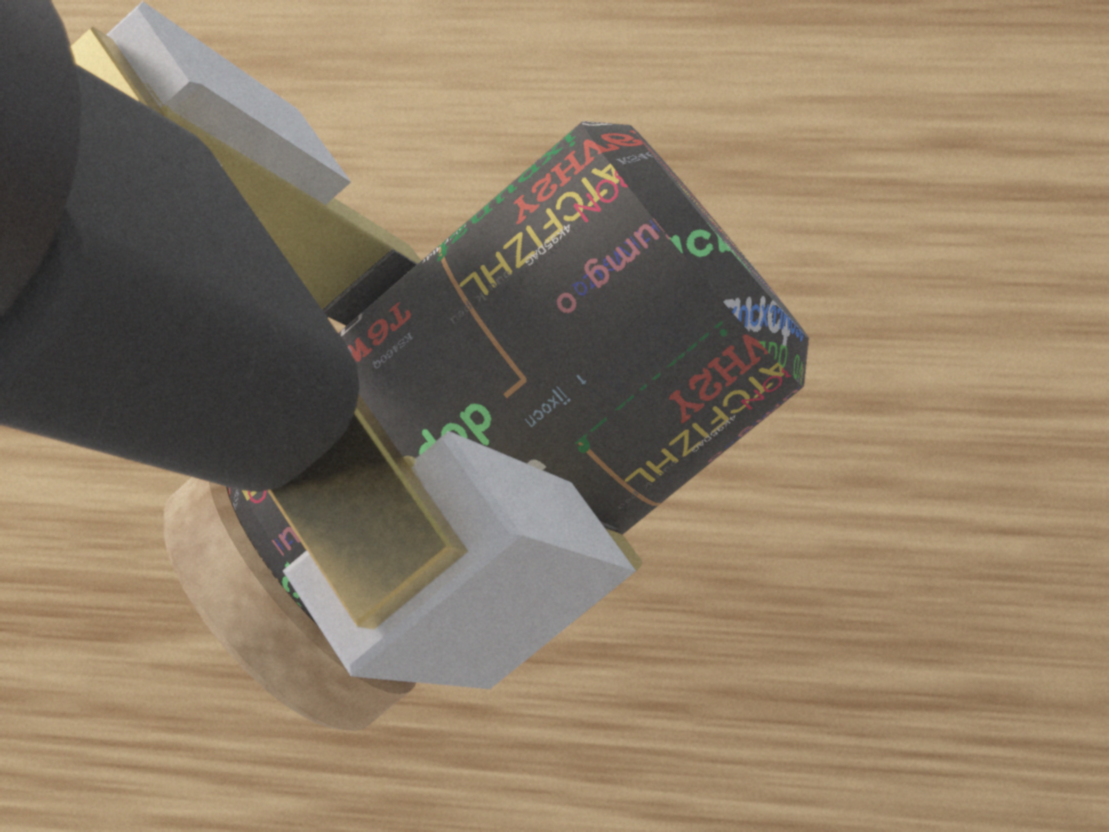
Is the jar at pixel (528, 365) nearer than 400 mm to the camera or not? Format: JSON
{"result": true}
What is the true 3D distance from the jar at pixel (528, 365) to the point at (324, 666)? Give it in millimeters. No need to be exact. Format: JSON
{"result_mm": 65}
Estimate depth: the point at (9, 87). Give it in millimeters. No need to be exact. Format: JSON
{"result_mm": 165}
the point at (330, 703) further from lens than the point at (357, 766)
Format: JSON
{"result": false}
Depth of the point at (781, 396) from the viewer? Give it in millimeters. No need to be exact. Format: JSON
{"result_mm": 317}
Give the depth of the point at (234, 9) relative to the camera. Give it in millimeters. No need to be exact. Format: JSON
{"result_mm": 681}
